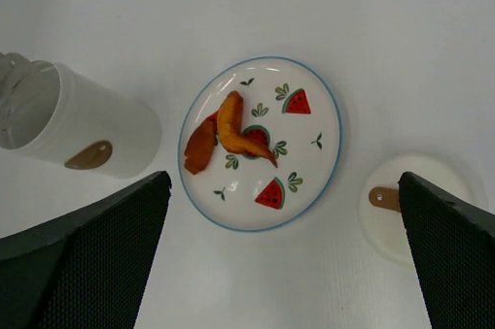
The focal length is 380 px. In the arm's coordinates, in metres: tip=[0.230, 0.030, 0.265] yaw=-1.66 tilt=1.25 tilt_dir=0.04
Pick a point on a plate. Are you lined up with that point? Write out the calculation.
Plate: pixel (315, 181)
Spot straight below the gripper: (375, 227)
Gap right in the picture ≈ -0.062 m
Gap up in the picture ≈ 0.050 m
Picture right, in the arm's axes = (cos(yaw), sin(yaw)) = (cos(-1.66), sin(-1.66)) = (-0.089, -0.996)
Picture up, in the arm's axes = (-sin(yaw), cos(yaw)) = (0.996, -0.089)
Move = gap right × picture right + gap up × picture up = -0.062 × (-0.089, -0.996) + 0.050 × (0.996, -0.089) = (0.055, 0.057) m
New position = tip + move = (0.230, 0.030) + (0.055, 0.057) = (0.285, 0.087) m
Length of the move = √(0.055² + 0.057²) = 0.079 m
Lined up (within 0.02 m)? 0.079 ≥ 0.02, so no
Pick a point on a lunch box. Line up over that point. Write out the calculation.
Lunch box: pixel (87, 132)
Spot straight below the gripper: (375, 227)
Gap right in the picture ≈ -0.285 m
Gap up in the picture ≈ 0.099 m
Picture right, in the arm's axes = (cos(yaw), sin(yaw)) = (cos(-1.66), sin(-1.66)) = (-0.089, -0.996)
Picture up, in the arm's axes = (-sin(yaw), cos(yaw)) = (0.996, -0.089)
Move = gap right × picture right + gap up × picture up = -0.285 × (-0.089, -0.996) + 0.099 × (0.996, -0.089) = (0.124, 0.275) m
New position = tip + move = (0.230, 0.030) + (0.124, 0.275) = (0.354, 0.305) m
Length of the move = √(0.124² + 0.275²) = 0.302 m
Lined up before the move (within 0.02 m)? 0.302 ≥ 0.02, so no
